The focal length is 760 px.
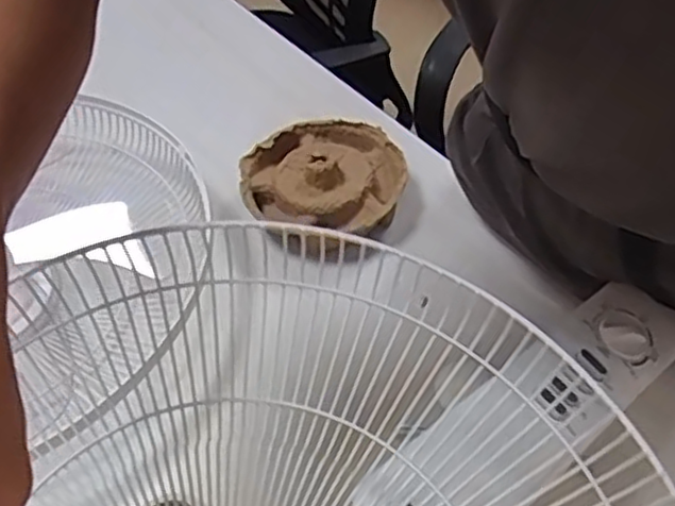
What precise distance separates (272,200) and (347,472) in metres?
0.370

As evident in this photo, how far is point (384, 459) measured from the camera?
449mm

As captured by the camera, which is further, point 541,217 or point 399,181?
point 399,181

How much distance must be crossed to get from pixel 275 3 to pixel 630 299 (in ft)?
3.358

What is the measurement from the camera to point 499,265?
0.695 m

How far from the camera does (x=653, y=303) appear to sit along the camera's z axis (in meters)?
0.579

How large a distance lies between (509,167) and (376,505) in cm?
28.8

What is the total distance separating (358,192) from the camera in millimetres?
719

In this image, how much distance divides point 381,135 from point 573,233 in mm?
276

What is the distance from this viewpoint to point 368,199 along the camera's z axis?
72.0 cm

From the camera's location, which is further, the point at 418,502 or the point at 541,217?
the point at 541,217

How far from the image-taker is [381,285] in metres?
0.654

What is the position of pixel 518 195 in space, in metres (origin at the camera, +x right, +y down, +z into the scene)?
(0.141, -0.045, 0.593)

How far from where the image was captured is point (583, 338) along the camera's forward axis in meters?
0.557

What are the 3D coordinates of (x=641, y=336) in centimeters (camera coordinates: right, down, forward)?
(22.4, 6.2, 56.2)

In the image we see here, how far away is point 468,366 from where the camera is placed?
59.3 centimetres

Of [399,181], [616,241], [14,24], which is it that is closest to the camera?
[14,24]

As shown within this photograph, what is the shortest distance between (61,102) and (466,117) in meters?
0.379

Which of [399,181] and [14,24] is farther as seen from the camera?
[399,181]

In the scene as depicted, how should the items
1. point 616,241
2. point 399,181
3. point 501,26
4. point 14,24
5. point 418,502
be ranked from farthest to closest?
point 399,181 → point 616,241 → point 418,502 → point 501,26 → point 14,24

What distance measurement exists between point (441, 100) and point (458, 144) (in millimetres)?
399

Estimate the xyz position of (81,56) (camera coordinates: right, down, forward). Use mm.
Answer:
(-128, -98, 378)

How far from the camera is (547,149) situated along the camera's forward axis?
48.2cm
